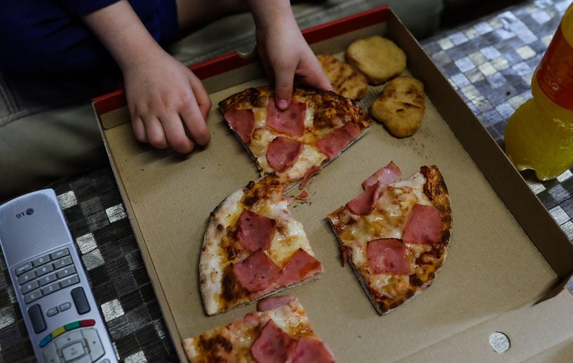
Planning a pinch grasp on the breaded nugget near (376,58): how wide is it? Report lengths in cm. around 4.5 cm
Estimate the ham topping near (256,271)'s real width, not how big it looks in the image. Report lengths in cm. around 3.6 cm
Hey, how wide's the pizza slice near (293,129)? Report lengths in cm. around 11.9 cm
Compute the norm of the vector from the pizza slice near (293,129) to the ham topping near (256,271). Report lengths in cm. around 14.0 cm
